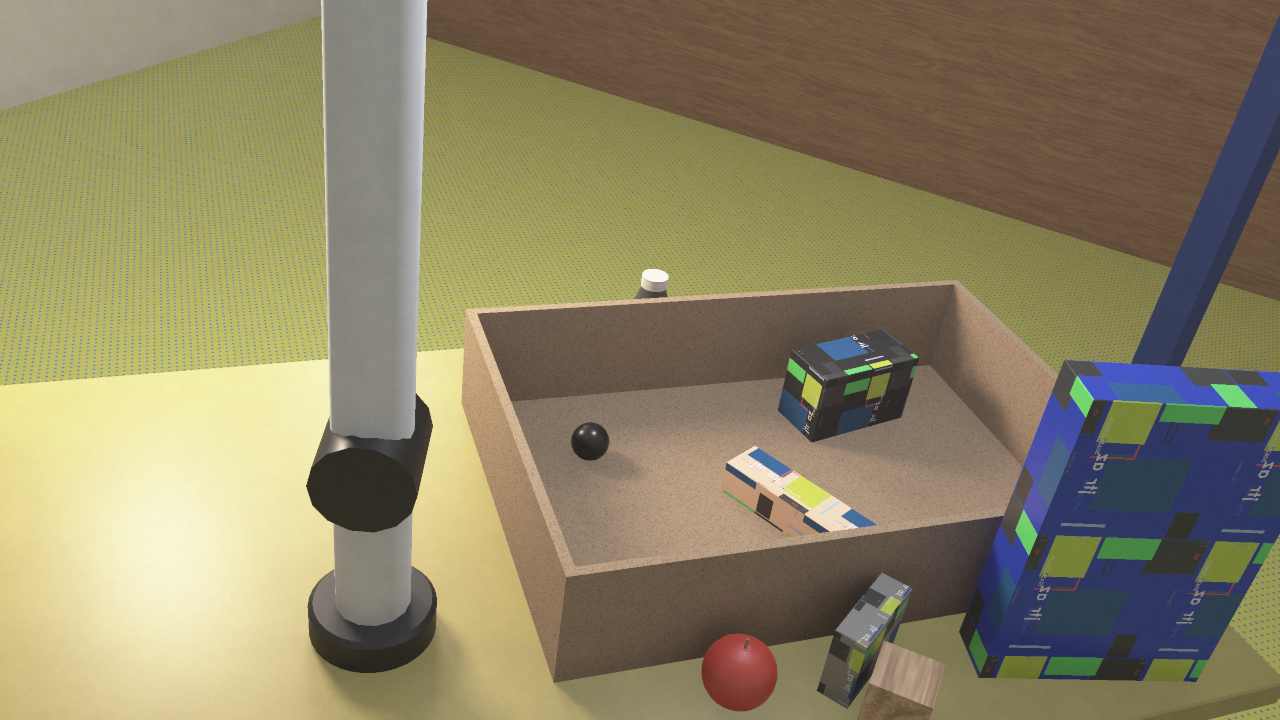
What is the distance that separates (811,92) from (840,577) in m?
3.577

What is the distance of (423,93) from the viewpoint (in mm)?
720

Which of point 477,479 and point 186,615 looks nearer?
point 186,615

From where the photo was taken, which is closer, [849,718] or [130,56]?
[849,718]

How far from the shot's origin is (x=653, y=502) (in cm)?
115.3

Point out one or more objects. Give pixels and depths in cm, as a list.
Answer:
- cube (901, 686): 92.3 cm

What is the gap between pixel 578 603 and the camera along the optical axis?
0.905m

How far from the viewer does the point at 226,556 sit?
102.3 cm

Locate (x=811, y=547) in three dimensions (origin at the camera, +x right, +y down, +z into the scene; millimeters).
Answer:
(143, 156, 957)

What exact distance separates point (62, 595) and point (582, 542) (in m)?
0.449

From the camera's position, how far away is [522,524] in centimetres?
101.6

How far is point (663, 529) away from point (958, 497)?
332mm

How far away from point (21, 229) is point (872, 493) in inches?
114.24

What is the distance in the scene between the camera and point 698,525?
1.133 meters

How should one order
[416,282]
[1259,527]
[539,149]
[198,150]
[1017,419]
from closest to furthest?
[416,282] < [1259,527] < [1017,419] < [198,150] < [539,149]

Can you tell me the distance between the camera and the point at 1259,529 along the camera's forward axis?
0.939 m

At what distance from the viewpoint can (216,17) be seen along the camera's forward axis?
4.587 meters

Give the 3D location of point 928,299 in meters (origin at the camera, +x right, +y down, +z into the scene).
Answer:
(0.347, -0.073, 1.380)
